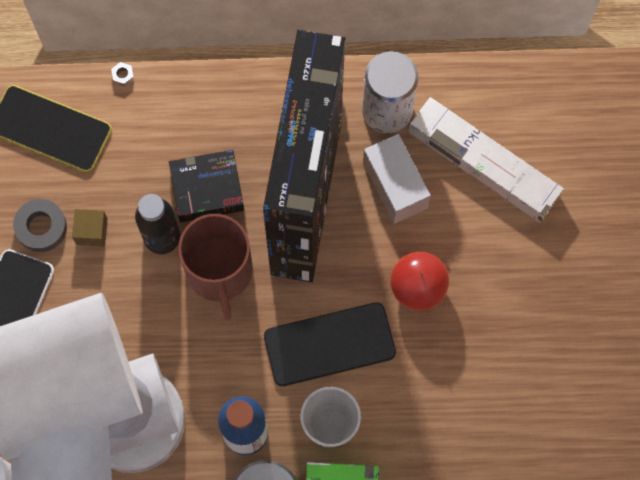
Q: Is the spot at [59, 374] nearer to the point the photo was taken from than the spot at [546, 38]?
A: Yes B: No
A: A: Yes
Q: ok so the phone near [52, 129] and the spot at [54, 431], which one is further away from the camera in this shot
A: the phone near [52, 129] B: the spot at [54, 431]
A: A: the phone near [52, 129]
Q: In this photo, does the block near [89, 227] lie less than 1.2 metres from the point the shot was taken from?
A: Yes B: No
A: B: No
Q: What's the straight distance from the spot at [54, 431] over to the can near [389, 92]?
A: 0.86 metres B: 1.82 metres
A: A: 0.86 metres
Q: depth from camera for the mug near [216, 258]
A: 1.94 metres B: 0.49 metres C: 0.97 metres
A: A: 1.94 metres
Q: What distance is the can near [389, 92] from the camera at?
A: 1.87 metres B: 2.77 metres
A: A: 1.87 metres
